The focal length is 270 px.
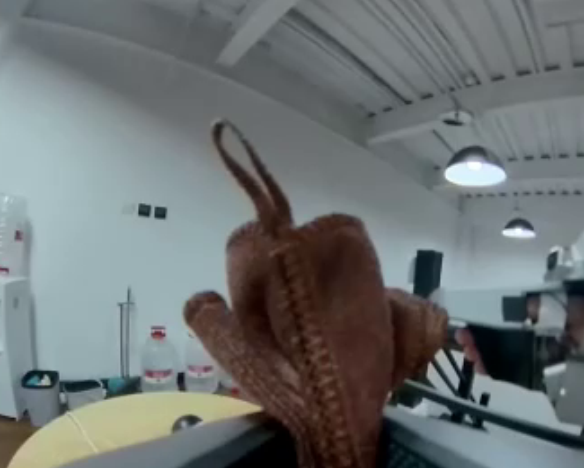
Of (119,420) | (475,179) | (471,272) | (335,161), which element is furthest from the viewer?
(471,272)

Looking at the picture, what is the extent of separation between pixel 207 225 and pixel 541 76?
9.999ft

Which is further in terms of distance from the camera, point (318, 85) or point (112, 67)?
point (318, 85)

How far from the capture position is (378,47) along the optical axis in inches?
80.15

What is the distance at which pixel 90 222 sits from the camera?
162.9 cm

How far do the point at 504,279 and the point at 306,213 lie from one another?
14.726ft

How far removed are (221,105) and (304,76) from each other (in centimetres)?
93.2

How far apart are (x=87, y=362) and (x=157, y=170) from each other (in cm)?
143.2

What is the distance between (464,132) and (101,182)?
3747 millimetres

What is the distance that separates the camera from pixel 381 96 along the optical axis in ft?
8.771

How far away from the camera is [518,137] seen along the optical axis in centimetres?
267.3

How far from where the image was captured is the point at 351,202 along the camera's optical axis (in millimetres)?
3053

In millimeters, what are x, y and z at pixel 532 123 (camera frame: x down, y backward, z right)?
(-1357, -2315, 2618)

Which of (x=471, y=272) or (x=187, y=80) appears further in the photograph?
(x=471, y=272)

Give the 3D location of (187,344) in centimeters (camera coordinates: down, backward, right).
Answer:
(81.5, -189.9, -80.8)

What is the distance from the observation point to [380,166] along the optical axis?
11.101 feet

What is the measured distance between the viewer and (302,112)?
2612mm

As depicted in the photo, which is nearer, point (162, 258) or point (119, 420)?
point (119, 420)

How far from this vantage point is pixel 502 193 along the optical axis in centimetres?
464.6

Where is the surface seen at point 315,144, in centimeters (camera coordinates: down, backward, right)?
(-91.2, -274.9, 22.7)

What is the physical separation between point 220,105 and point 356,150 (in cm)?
163.8

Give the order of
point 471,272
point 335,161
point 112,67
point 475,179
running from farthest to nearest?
1. point 471,272
2. point 335,161
3. point 475,179
4. point 112,67

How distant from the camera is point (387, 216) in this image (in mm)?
3471
